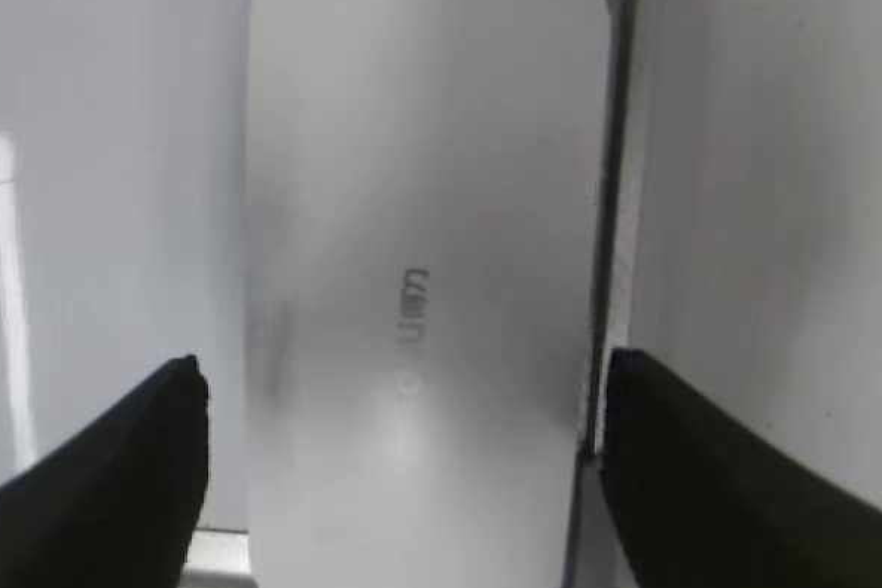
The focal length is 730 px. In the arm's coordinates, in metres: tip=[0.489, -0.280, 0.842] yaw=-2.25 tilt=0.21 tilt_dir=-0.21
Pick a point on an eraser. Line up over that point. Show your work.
Eraser: at (430, 277)
Spot straight below the gripper: (406, 380)
Offset right in the picture ~ 0.004 m
Offset up in the picture ~ 0.019 m
Picture right, in the arm's axes = (cos(yaw), sin(yaw)) = (cos(-2.25), sin(-2.25)) = (-0.628, -0.778)
Picture up, in the arm's axes = (-sin(yaw), cos(yaw)) = (0.778, -0.628)
Move = offset right * picture right + offset up * picture up = 0.004 * (-0.628, -0.778) + 0.019 * (0.778, -0.628) = (0.012, -0.015) m
New position = tip + move = (0.489, -0.280) + (0.012, -0.015) = (0.501, -0.295) m
Distance to move = sqrt(0.012**2 + (-0.015)**2) = 0.019 m
Lined up to begin with (within 0.02 m)? 0.019 < 0.02, so yes
